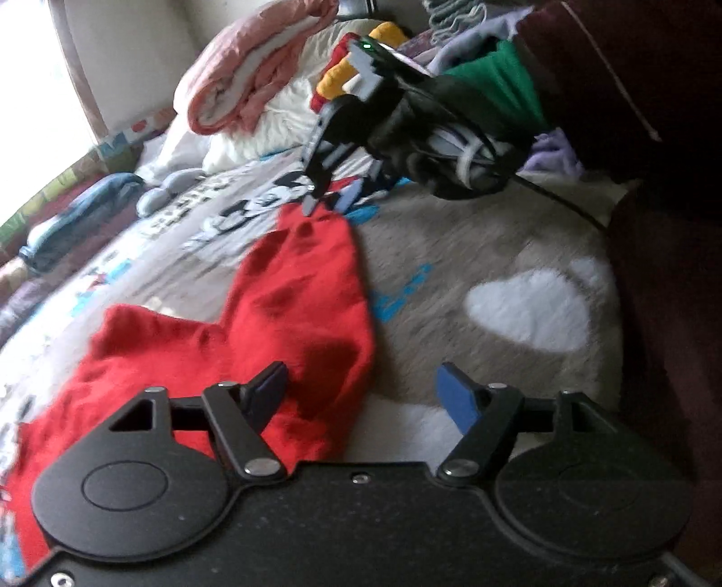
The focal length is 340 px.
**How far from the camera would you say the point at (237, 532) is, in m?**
0.042

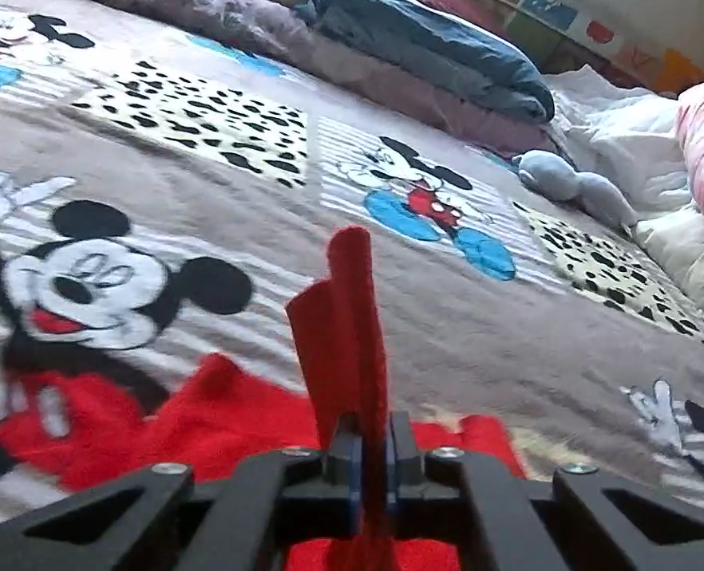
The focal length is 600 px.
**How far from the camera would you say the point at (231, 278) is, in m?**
0.406

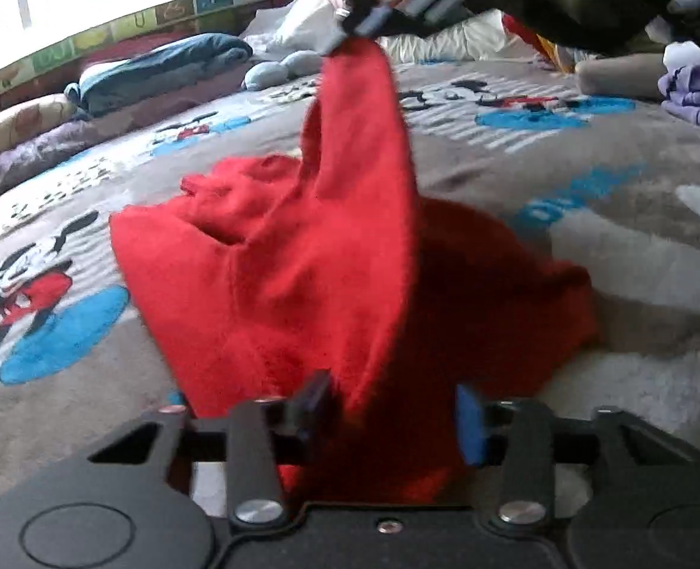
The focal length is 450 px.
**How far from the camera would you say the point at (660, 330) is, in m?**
0.162

